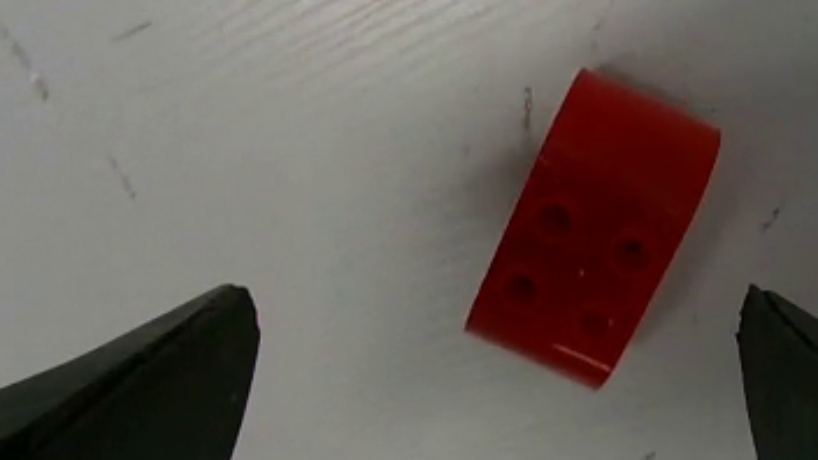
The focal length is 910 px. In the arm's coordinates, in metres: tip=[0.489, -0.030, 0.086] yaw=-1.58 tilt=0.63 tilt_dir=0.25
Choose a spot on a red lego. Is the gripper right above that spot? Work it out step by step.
Red lego: pixel (598, 221)
Spot straight below the gripper: (532, 253)
Error right in the image ~ 0.013 m
Error up in the image ~ 0.007 m
Image right, in the arm's axes = (cos(yaw), sin(yaw)) = (cos(-1.58), sin(-1.58)) = (-0.009, -1.000)
Image up, in the arm's axes = (-sin(yaw), cos(yaw)) = (1.000, -0.009)
Move = error right * image right + error up * image up = 0.013 * (-0.009, -1.000) + 0.007 * (1.000, -0.009) = (0.007, -0.013) m
Goal = tip + move = (0.489, -0.030) + (0.007, -0.013) = (0.496, -0.043) m
Distance to move = sqrt(0.007**2 + (-0.013)**2) = 0.015 m
Lined up (within 0.02 m)? 0.015 < 0.02, so yes
